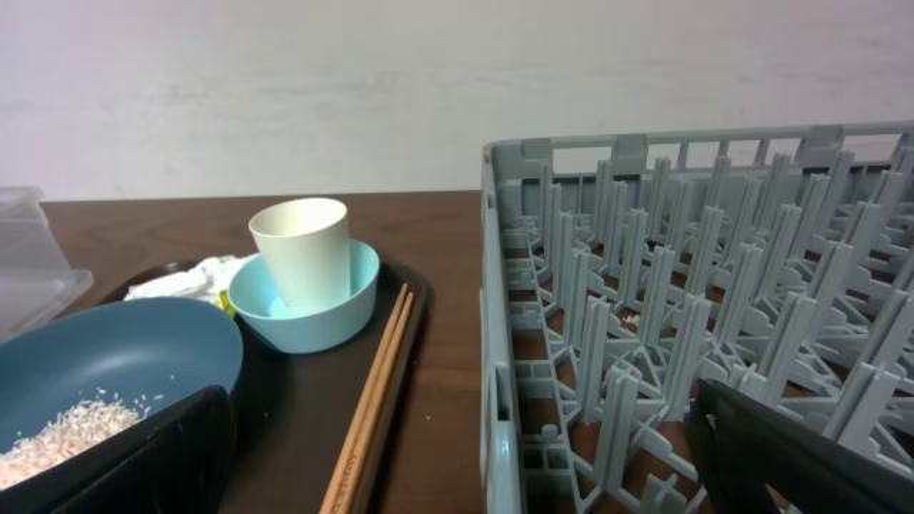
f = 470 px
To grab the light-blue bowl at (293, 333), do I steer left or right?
Left.
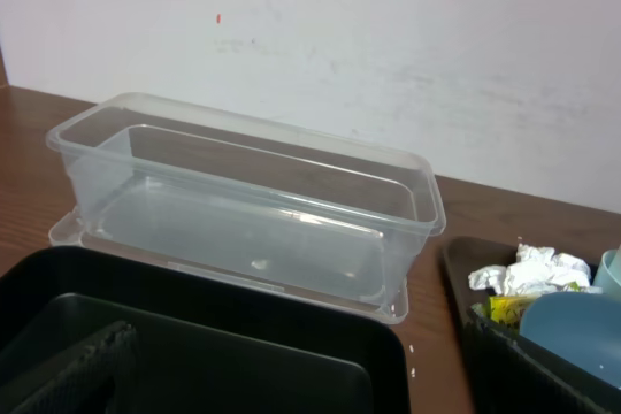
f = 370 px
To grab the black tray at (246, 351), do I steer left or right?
Left.
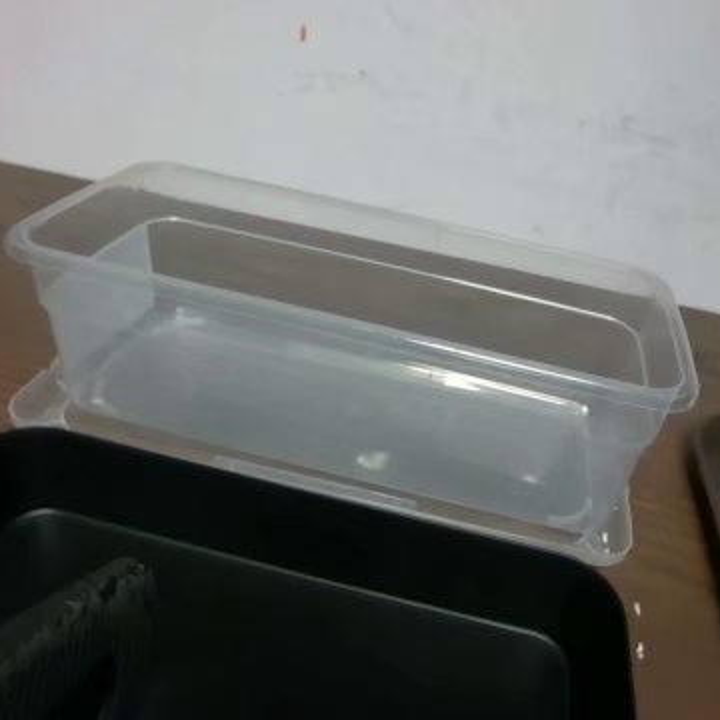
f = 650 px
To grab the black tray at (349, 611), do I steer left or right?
Left.
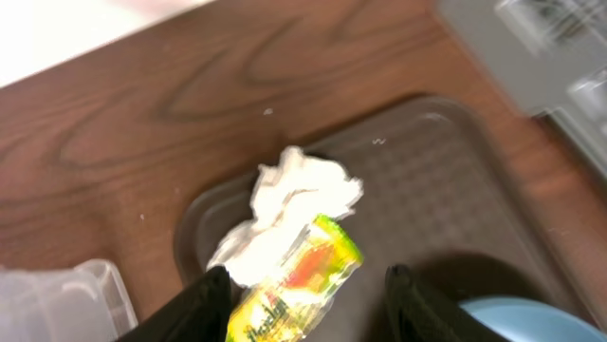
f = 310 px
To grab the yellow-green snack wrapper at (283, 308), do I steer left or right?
Left.
